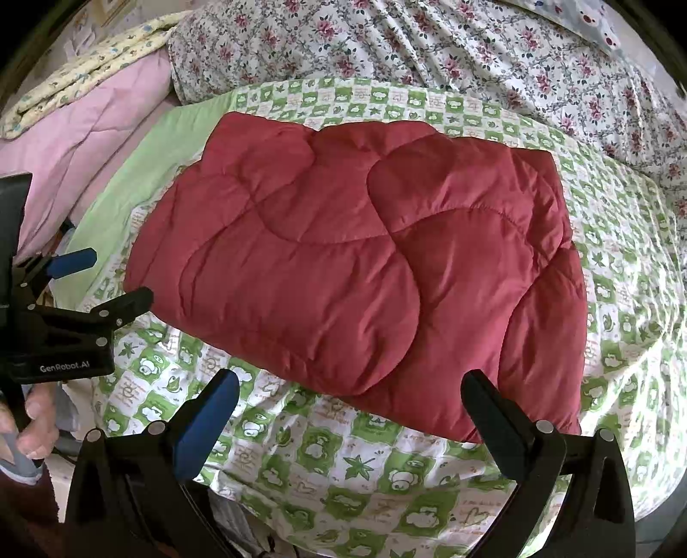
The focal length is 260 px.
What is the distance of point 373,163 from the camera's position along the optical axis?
231 mm

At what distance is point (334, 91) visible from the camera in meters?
0.459

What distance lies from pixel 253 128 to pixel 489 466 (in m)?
0.440

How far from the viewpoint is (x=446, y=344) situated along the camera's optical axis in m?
0.148

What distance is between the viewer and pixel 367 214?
0.195 m

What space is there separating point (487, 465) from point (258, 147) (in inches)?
15.44

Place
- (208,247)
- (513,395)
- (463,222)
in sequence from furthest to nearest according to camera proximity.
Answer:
(208,247) > (463,222) > (513,395)

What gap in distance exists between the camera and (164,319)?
226 mm

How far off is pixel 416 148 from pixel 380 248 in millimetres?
133

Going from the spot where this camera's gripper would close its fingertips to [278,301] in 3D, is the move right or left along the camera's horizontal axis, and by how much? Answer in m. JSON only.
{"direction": "left", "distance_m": 0.048}

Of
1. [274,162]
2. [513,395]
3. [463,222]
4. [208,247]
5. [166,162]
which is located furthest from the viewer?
[166,162]

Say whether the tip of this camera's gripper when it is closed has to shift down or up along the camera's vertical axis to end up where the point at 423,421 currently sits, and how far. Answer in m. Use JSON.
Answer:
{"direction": "down", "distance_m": 0.045}

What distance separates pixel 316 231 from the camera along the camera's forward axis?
0.622 feet

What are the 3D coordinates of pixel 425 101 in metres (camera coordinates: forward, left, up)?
(0.428, -0.160, 0.401)

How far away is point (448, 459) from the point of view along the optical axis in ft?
0.557

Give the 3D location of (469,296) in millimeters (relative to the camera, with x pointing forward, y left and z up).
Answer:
(155, -77, -2)

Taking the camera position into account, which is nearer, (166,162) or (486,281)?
(486,281)

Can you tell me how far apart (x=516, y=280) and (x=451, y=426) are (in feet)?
0.360

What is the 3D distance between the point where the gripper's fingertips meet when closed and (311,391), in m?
0.123

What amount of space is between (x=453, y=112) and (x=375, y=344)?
0.517 m

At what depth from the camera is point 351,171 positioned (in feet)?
0.728

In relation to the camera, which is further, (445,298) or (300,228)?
(300,228)

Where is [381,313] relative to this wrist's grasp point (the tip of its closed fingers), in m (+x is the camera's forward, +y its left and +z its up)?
(0.031, -0.019, 0.025)

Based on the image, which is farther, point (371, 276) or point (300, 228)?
point (300, 228)

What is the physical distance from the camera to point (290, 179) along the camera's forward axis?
23.2cm

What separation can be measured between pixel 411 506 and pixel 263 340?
0.177 metres

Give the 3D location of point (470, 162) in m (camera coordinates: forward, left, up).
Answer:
(0.196, -0.109, 0.118)
